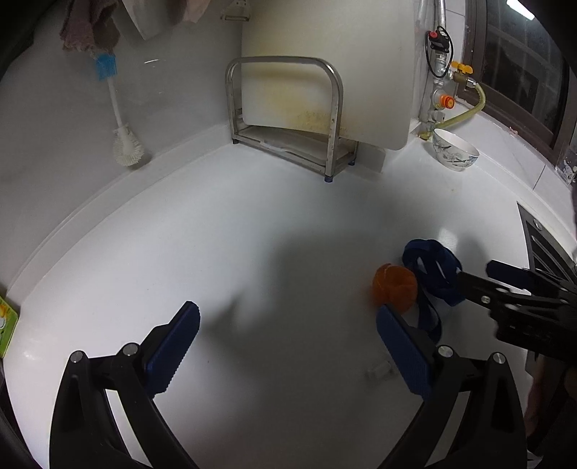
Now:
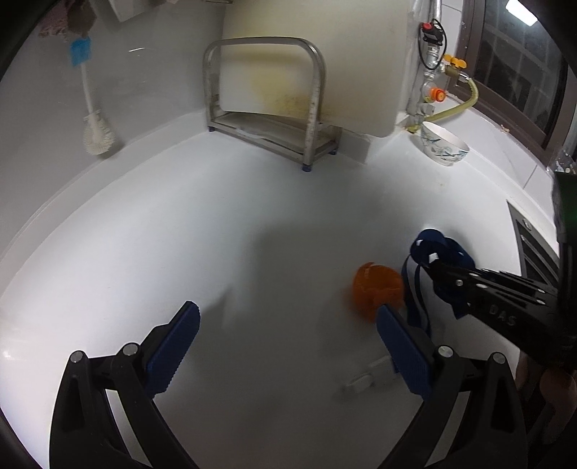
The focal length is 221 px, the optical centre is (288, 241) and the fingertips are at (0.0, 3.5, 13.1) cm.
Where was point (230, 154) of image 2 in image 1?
[255, 165]
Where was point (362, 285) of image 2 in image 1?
[381, 283]
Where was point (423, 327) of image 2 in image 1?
[432, 325]
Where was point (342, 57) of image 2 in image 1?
[356, 75]
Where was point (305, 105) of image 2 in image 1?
[326, 121]
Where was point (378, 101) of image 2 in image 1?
[392, 116]
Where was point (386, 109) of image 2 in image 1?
[398, 124]
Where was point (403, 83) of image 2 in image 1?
[414, 93]
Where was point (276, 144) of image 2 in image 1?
[298, 157]
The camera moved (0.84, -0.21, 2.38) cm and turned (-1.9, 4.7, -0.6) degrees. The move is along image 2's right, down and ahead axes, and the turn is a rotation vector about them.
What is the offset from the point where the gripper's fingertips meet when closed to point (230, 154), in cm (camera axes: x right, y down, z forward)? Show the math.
In image 1: (255, 165)
Lens distortion: small
With the camera's turn undone = (255, 165) rotated by (1.9, -4.7, 0.6) degrees = (237, 155)
Parallax in x = 237 - 230 = 7 px, too small to triangulate
Depth by eye: about 29.2 cm
Right of the camera: about -8.3 cm
Down from the camera: about -12.5 cm
Offset = (right, down, depth) - fingertips = (-8.3, -12.5, 29.2) - (0.0, 3.5, 13.1) = (-8.3, -16.0, 16.1) cm
Would closing now pinch that exact spot? no
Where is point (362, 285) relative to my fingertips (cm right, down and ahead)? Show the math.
In image 1: (381, 283)
Lens distortion: too large to triangulate
Depth by eye: about 15.3 cm
Right of the camera: about 5.4 cm
Down from the camera: about 3.2 cm
Offset = (right, down, depth) - fingertips = (5.4, 3.2, 15.3) - (0.0, 3.5, 13.1) = (5.4, -0.3, 2.2) cm
Would closing now pinch that exact spot? no
